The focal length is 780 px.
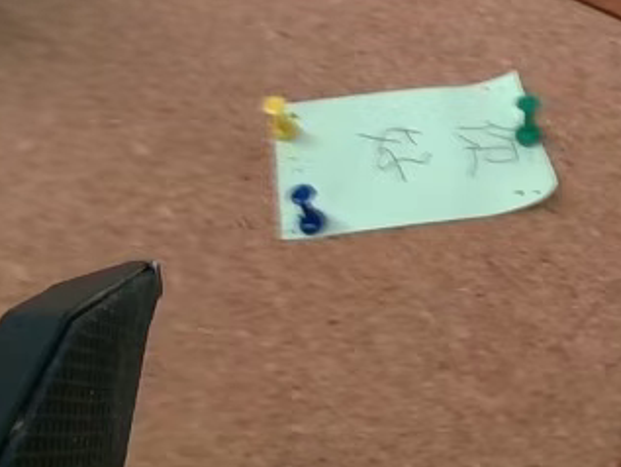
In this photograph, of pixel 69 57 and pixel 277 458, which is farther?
pixel 69 57

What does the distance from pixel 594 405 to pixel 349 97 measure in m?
0.114

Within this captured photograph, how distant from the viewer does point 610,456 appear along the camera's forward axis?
16.1 centimetres

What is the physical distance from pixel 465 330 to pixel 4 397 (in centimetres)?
12.9

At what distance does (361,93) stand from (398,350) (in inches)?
3.47

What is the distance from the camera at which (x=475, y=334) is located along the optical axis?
7.11 inches

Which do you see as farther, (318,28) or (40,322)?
(318,28)

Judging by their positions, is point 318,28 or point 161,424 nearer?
point 161,424

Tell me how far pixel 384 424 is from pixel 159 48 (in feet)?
0.485

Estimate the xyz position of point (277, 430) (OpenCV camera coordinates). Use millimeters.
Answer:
(-7, 43, 170)

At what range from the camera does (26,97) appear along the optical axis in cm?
24.4

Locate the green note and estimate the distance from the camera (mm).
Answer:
(410,159), 215 mm

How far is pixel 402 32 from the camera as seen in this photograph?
0.249 m

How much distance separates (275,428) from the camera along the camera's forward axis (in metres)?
0.171

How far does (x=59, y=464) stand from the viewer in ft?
0.237

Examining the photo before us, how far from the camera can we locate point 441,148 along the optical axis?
8.52 inches

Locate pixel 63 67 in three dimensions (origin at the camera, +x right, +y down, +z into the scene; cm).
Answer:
(-8.0, -5.4, 25.1)

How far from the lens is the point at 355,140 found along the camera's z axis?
0.724 ft
